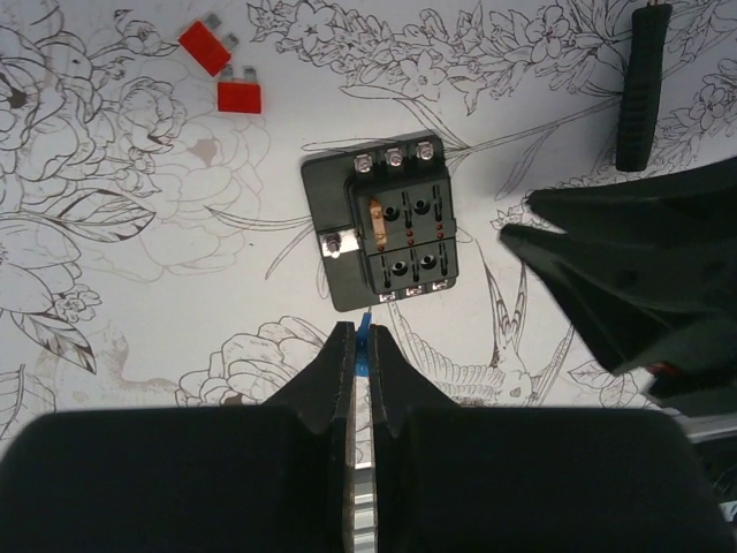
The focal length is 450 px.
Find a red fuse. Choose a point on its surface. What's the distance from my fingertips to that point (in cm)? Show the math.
Where the fingertips would meet: at (350, 332), depth ≈ 15.0 cm
Red fuse: at (238, 95), depth ≈ 19.9 cm
Ahead = object depth - fingertip depth = 19.9 - 15.0 = 4.9 cm
Right of the fingertips ≈ -5.1 cm
Down from the fingertips ≈ -9.9 cm
Straight-line distance = √(ahead² + right² + down²) = √(4.9² + (-5.1)² + (-9.9)²) = 12.2 cm
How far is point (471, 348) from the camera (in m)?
0.286
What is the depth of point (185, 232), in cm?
22.7
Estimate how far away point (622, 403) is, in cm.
33.0
